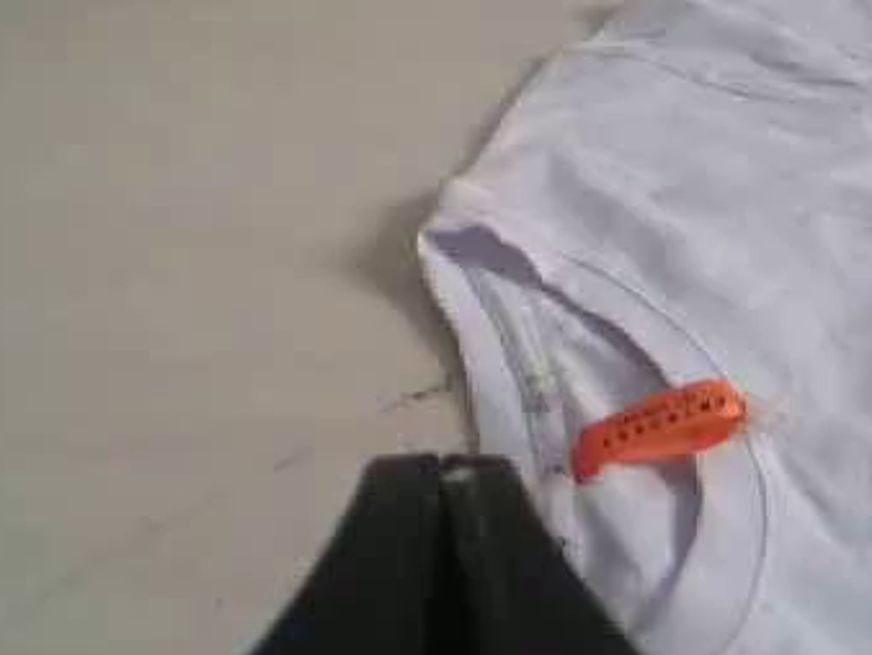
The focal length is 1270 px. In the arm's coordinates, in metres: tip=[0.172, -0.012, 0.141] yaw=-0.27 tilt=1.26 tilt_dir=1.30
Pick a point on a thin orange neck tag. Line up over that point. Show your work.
Thin orange neck tag: pixel (682, 421)
Going straight down, the gripper lands: below the picture
Error right in the picture ~ 0.070 m
Error up in the picture ~ 0.169 m
Picture right, in the arm's axes = (cos(yaw), sin(yaw)) = (cos(-0.27), sin(-0.27)) = (0.964, -0.267)
Picture up, in the arm's axes = (-sin(yaw), cos(yaw)) = (0.267, 0.964)
Move = error right * picture right + error up * picture up = 0.070 * (0.964, -0.267) + 0.169 * (0.267, 0.964) = (0.113, 0.144) m
Target = tip + move = (0.172, -0.012) + (0.113, 0.144) = (0.285, 0.132) m
Length of the move = sqrt(0.113**2 + 0.144**2) = 0.183 m
Lined up before the move (within 0.02 m)? 0.183 >= 0.02, so no
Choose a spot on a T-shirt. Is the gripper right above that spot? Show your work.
T-shirt: pixel (847, 179)
Going straight down, the gripper lands: below the picture
Error right in the picture ~ 0.157 m
Error up in the picture ~ 0.313 m
Picture right, in the arm's axes = (cos(yaw), sin(yaw)) = (cos(-0.27), sin(-0.27)) = (0.964, -0.267)
Picture up, in the arm's axes = (-sin(yaw), cos(yaw)) = (0.267, 0.964)
Move = error right * picture right + error up * picture up = 0.157 * (0.964, -0.267) + 0.313 * (0.267, 0.964) = (0.235, 0.260) m
Target = tip + move = (0.172, -0.012) + (0.235, 0.260) = (0.407, 0.248) m
Length of the move = sqrt(0.235**2 + 0.260**2) = 0.350 m
Lined up (within 0.02 m)? 0.350 >= 0.02, so no
